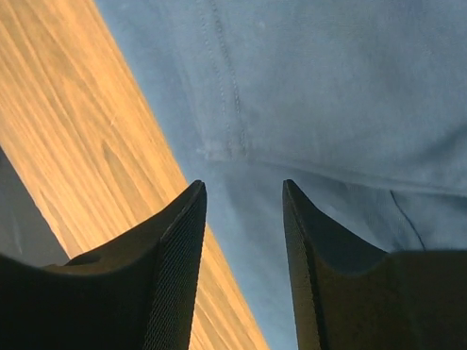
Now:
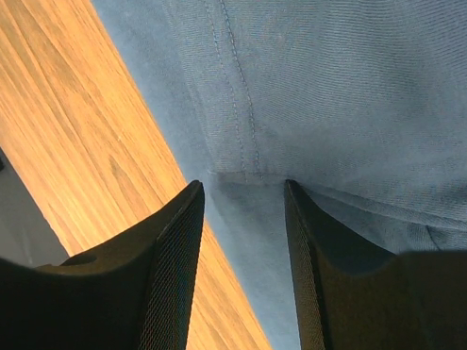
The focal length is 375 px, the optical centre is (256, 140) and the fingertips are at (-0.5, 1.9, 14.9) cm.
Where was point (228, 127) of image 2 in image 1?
[216, 109]
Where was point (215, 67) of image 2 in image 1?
[204, 53]
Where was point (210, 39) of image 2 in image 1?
[200, 27]
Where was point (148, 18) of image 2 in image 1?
[143, 9]
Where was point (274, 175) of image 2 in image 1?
[257, 151]
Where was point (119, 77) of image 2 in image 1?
[113, 64]
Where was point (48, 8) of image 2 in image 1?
[47, 0]
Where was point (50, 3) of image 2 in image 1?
out of view
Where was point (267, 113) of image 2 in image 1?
[251, 94]
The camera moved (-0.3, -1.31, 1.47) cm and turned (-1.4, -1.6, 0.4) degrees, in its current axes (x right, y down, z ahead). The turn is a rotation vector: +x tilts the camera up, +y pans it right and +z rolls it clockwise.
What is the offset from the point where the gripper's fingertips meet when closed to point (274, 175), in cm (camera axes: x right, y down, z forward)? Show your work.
Match in image 1: (257, 151)
Lens distortion: small
Corrected for the turn = (257, 151) rotated by (1.4, 1.6, -0.4) degrees = (268, 142)
Shift in y = 142 − 175 = -33 px
Pixels from centre = 142 − 140 = 2 px
Depth = (focal length × move down − pixels from centre × move ahead) / shift = (375 × (-1.31) − 2 × 1.47) / (-33) = (-491.25 − 2.94) / (-33) = -494.19 / (-33) = 15.0 cm
Right of the camera = (x − centre x) × depth / focal length = (274 − 256) × 15.0 / 375 = 0.7 cm
Down from the camera = (y − centre y) × depth / focal length = (175 − 140) × 15.0 / 375 = 1.4 cm
Offset = (right, down, depth) − fingertips = (0.7, 1.4, 15.0) − (-0.5, 1.9, 14.9) = (1.2, -0.5, 0.1) cm
Would the fingertips close on that exact spot? yes
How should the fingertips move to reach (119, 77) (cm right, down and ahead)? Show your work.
Match in image 1: (113, 64)
Lens distortion: small
Corrected for the turn = (113, 64) rotated by (1.4, 1.6, -0.4) degrees = (124, 56)
Shift in y = 56 − 77 = -21 px
Pixels from centre = 56 − 140 = -84 px
Depth = (focal length × move down − pixels from centre × move ahead) / shift = (375 × (-1.31) − (-84) × 1.47) / (-21) = (-491.25 − (-123.48)) / (-21) = -367.77 / (-21) = 17.5 cm
Right of the camera = (x − centre x) × depth / focal length = (119 − 256) × 17.5 / 375 = -6.4 cm
Down from the camera = (y − centre y) × depth / focal length = (77 − 140) × 17.5 / 375 = -2.9 cm
Offset = (right, down, depth) − fingertips = (-6.4, -2.9, 17.5) − (-0.5, 1.9, 14.9) = (-5.9, -4.8, 2.6) cm
Would the fingertips close on that exact spot? no
